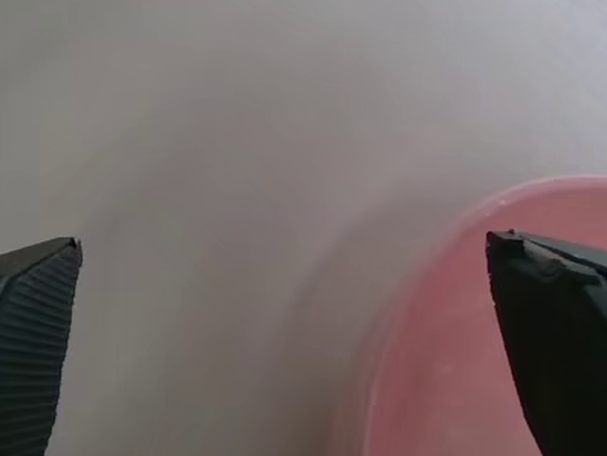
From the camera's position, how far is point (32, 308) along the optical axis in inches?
3.01

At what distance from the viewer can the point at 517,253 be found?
0.10 m

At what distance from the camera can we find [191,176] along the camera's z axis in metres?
0.17

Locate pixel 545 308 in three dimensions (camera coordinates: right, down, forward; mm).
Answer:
(32, 11, 87)

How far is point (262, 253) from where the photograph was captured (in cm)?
16.4

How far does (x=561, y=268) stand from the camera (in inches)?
3.27

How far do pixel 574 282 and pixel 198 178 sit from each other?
10.8 cm

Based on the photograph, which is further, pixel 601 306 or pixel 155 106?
pixel 155 106

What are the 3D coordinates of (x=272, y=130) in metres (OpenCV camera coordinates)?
(-0.009, -0.029, 0.181)

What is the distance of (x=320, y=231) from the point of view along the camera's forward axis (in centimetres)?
17.4

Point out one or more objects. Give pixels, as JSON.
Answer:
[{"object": "pink bowl", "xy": [480, 430]}]

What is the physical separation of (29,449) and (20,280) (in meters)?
0.02

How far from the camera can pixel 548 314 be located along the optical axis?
0.09 m

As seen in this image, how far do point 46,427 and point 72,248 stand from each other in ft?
0.09

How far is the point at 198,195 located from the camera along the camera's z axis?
16.3 cm

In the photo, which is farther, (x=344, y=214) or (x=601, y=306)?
(x=344, y=214)
